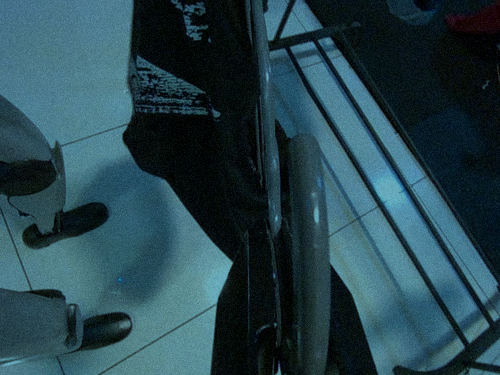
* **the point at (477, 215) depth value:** 100.8 cm
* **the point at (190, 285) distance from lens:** 75.9 cm
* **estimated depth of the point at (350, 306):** 7.3 cm
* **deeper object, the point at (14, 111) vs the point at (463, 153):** The point at (463, 153)
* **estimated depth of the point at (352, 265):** 87.7 cm
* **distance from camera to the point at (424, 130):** 106.8 cm
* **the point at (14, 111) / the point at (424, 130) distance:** 111.5 cm
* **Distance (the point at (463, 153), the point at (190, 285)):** 98.2 cm
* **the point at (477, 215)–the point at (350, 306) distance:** 117.4 cm
